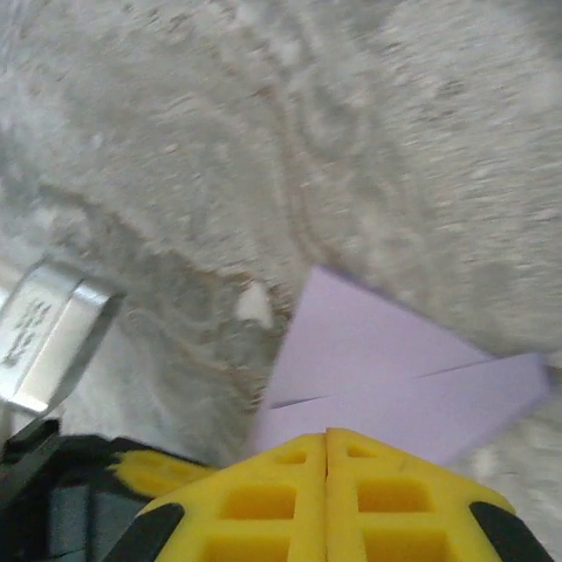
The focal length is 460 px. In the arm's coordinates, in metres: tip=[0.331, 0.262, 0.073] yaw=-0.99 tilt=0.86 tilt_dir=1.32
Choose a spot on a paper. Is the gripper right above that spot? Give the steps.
Paper: at (379, 363)
Where the gripper would land: (444, 419)
Offset right in the picture ≈ -0.021 m
Offset up in the picture ≈ 0.016 m
Picture right, in the arm's axes = (cos(yaw), sin(yaw)) = (cos(-0.99), sin(-0.99)) = (0.549, -0.836)
Picture up, in the arm's axes = (-sin(yaw), cos(yaw)) = (0.836, 0.549)
Move = offset right · picture right + offset up · picture up = -0.021 · (0.549, -0.836) + 0.016 · (0.836, 0.549) = (0.002, 0.026) m
Goal = tip + move = (0.331, 0.262) + (0.002, 0.026) = (0.333, 0.288) m
Distance to move = √(0.002² + 0.026²) = 0.026 m
Lined up (within 0.02 m)? 0.026 ≥ 0.02, so no
